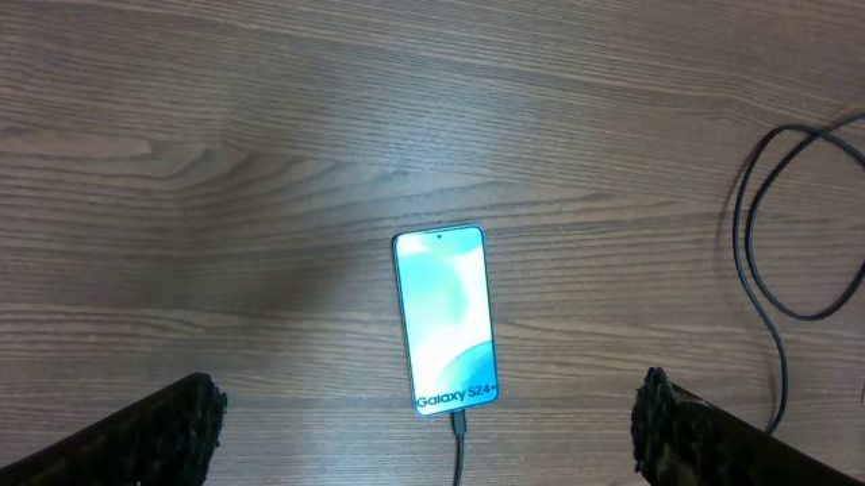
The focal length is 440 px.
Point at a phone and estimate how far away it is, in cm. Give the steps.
Pixel: (439, 255)
Opposite edges: (436, 230), (459, 410)
Size in the image = √((459 - 436)² + (410 - 230)²) = 181 px
Real size ≈ 15.8 cm
Depth = focal length × real size / size in the image = 440 × 15.8 / 181 = 38.4 cm
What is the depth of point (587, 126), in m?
0.38
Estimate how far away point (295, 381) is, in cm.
35.9
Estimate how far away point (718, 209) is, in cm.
42.3
